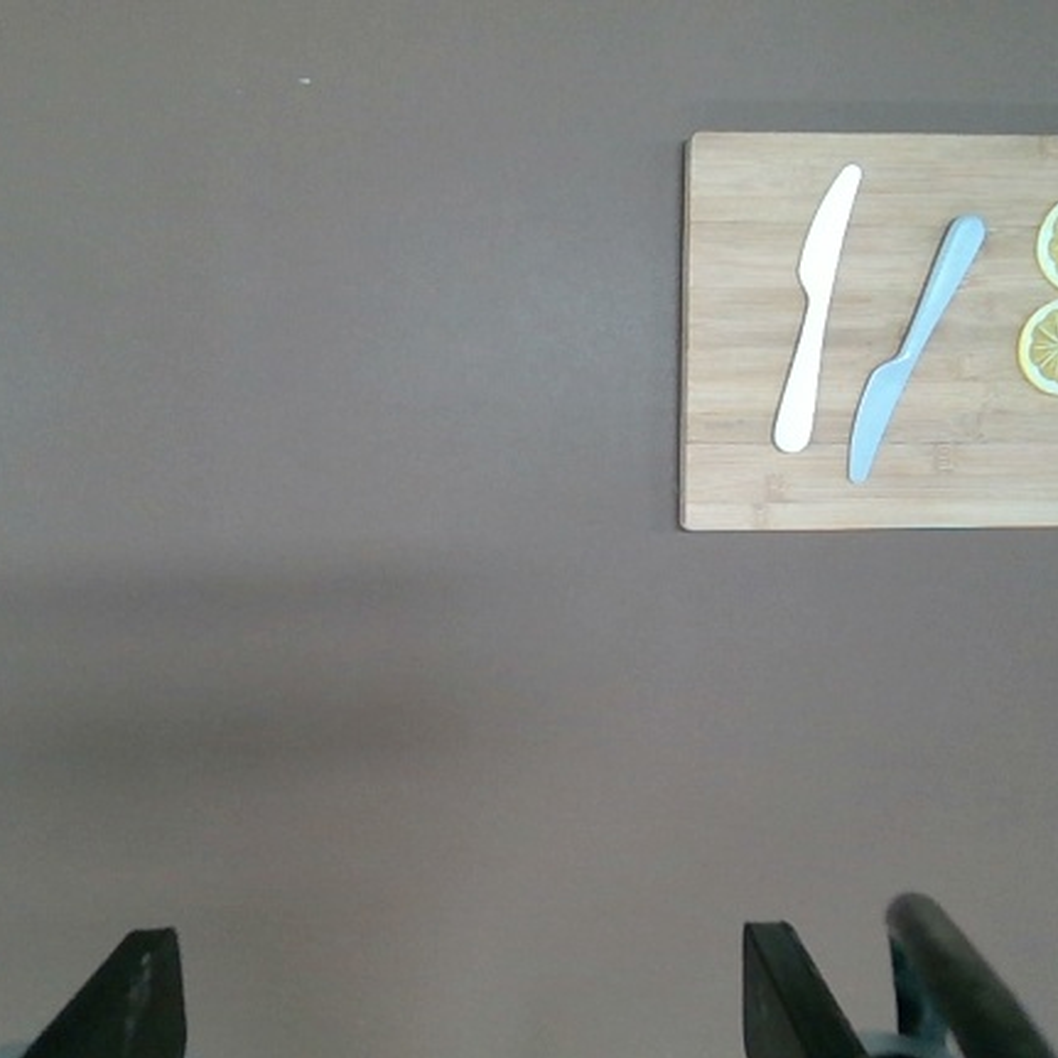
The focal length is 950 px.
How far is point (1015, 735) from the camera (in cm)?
64.3
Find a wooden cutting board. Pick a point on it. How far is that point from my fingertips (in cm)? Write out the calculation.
Where the fingertips would meet: at (461, 939), depth ≈ 16.4 cm
Wooden cutting board: at (948, 335), depth ≈ 58.3 cm
Ahead = object depth - fingertip depth = 58.3 - 16.4 = 41.9 cm
Right of the fingertips ≈ 27.3 cm
Down from the fingertips ≈ -21.9 cm
Total distance = sqrt(ahead^2 + right^2 + down^2) = sqrt(41.9^2 + 27.3^2 + (-21.9)^2) = 54.6 cm
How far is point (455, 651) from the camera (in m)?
0.615
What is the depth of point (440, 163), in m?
0.565
